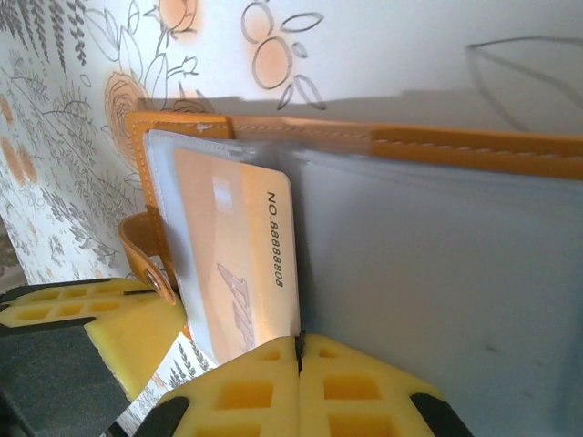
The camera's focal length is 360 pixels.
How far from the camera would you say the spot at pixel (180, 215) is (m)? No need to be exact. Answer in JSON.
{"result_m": 0.12}
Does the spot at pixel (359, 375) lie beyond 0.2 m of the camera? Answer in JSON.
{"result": false}
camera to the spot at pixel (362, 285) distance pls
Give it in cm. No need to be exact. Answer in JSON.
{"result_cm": 8}
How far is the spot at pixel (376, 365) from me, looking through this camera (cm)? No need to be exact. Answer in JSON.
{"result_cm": 7}
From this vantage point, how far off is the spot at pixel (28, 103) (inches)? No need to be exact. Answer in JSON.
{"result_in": 8}
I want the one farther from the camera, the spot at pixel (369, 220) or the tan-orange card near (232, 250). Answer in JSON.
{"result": "tan-orange card near (232, 250)"}
